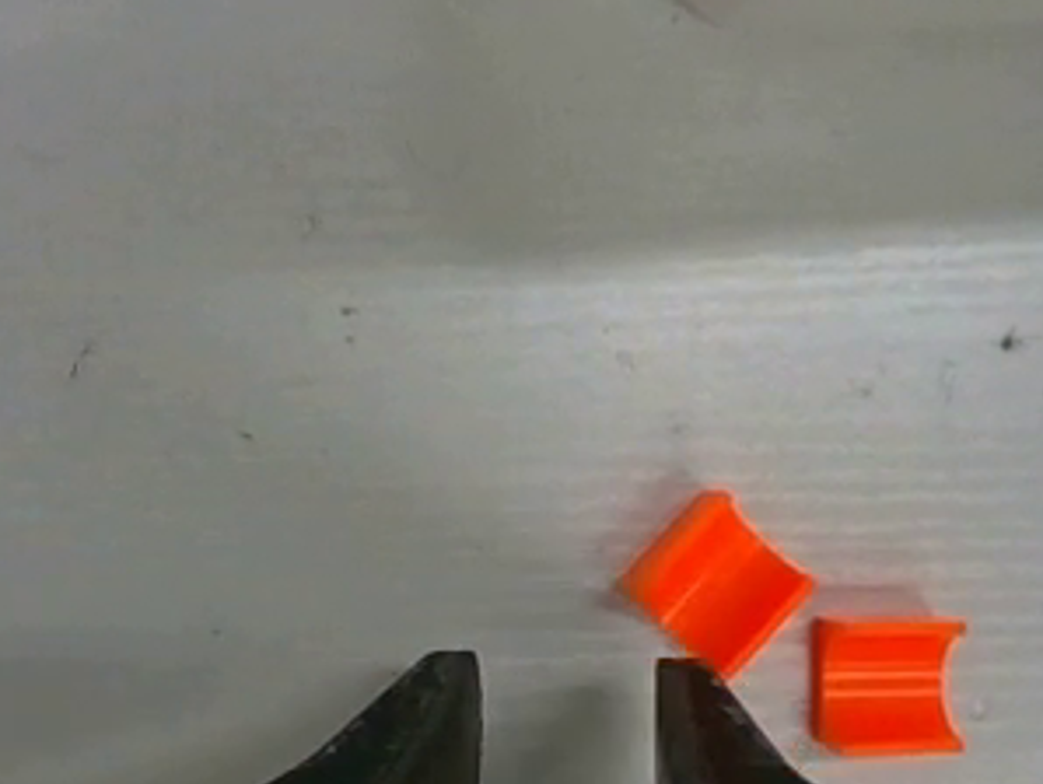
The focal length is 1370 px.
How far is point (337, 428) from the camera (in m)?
0.15
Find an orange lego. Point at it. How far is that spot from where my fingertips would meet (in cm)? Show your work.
Where the fingertips would meet: pixel (584, 687), depth ≈ 14.9 cm
Orange lego: pixel (712, 579), depth ≈ 15.9 cm
Ahead = object depth − fingertip depth = 15.9 − 14.9 = 1.0 cm
Right of the fingertips ≈ 1.4 cm
Down from the fingertips ≈ -1.1 cm
Straight-line distance = √(ahead² + right² + down²) = √(1.0² + 1.4² + (-1.1)²) = 2.0 cm
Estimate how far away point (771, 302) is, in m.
0.16
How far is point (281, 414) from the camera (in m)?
0.15
